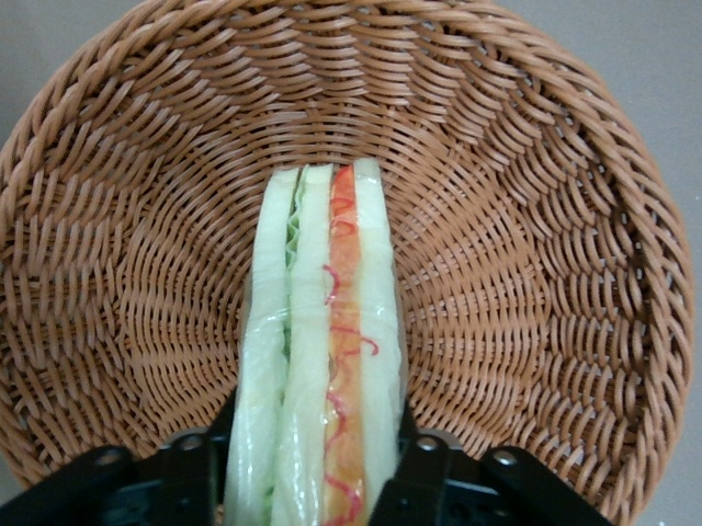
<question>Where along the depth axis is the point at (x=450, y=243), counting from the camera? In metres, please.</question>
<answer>Roughly 0.201 m.</answer>
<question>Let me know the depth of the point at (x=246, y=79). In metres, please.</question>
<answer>Roughly 0.184 m.</answer>
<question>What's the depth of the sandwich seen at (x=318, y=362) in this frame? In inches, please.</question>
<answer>Roughly 4.9 in.</answer>
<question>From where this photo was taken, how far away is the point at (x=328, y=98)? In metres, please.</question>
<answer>Roughly 0.195 m.</answer>
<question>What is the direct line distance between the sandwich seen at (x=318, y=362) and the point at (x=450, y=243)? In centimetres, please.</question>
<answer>Roughly 10.3 cm.</answer>
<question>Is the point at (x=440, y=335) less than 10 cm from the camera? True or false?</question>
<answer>False.</answer>
